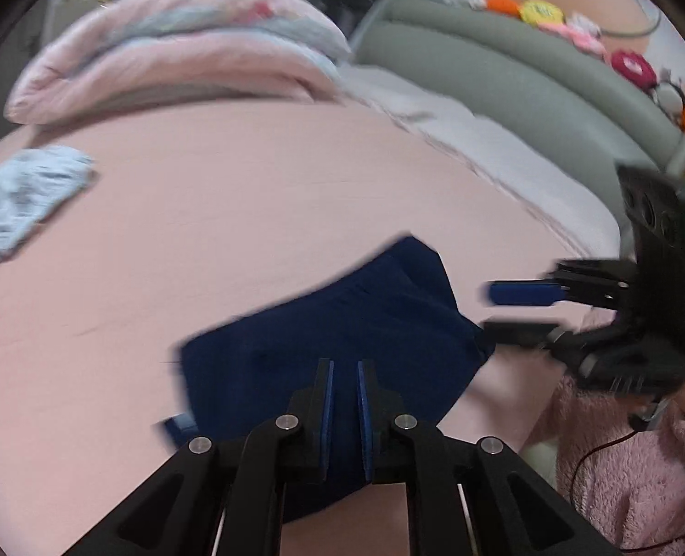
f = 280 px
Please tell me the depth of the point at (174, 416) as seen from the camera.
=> 15cm
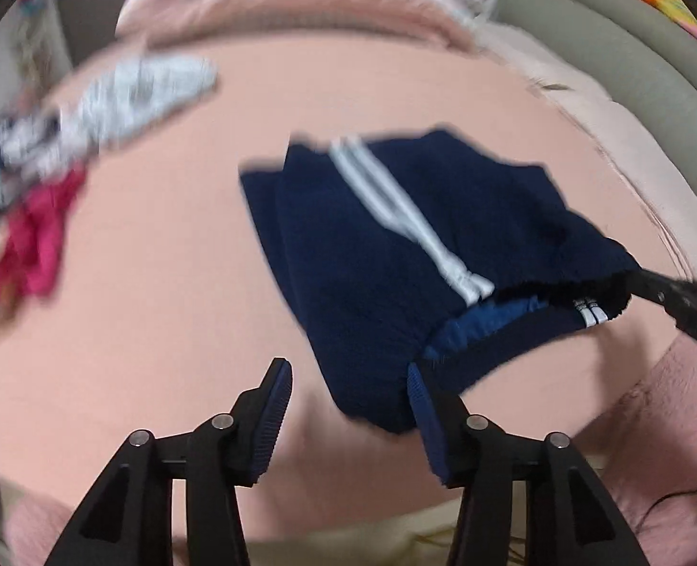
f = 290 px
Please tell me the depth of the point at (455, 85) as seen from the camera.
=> 47cm
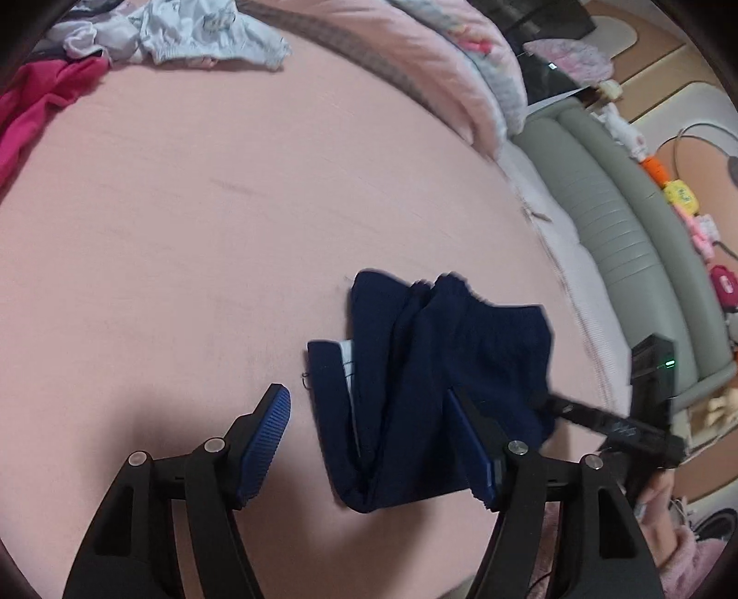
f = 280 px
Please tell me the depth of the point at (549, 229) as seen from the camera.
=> 75cm
